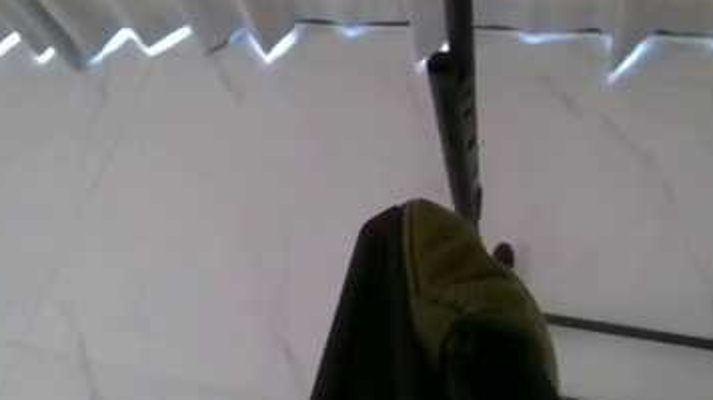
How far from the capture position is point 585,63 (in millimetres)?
1396

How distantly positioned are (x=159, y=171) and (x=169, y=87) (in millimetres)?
242

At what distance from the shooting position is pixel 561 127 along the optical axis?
1.33 m

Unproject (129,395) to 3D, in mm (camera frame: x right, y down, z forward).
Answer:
(-436, 376, 1219)

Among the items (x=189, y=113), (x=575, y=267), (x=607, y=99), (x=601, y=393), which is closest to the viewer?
(x=601, y=393)

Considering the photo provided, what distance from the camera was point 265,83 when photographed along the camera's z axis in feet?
5.08

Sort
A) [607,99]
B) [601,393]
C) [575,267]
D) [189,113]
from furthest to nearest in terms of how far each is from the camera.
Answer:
[189,113] > [607,99] > [575,267] > [601,393]

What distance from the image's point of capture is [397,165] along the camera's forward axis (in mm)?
1366

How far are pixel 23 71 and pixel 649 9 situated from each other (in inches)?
59.81

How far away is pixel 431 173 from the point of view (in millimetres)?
1332

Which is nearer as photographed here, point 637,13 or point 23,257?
point 637,13

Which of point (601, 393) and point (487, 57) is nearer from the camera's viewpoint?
point (601, 393)

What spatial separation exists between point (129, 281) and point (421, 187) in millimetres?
640

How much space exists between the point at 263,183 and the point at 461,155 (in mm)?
845

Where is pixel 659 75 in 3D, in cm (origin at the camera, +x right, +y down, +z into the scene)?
(62.3, -25.6, 134.6)

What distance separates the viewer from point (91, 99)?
1628mm

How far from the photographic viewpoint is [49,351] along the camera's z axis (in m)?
1.30

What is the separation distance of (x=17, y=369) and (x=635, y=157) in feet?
4.28

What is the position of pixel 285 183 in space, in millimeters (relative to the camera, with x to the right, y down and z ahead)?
(-151, -35, 1396)

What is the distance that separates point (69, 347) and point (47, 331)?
0.07 metres

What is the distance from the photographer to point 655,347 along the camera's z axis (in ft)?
3.55

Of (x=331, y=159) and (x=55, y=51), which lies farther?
(x=55, y=51)

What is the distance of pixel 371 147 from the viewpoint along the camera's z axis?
140.1cm
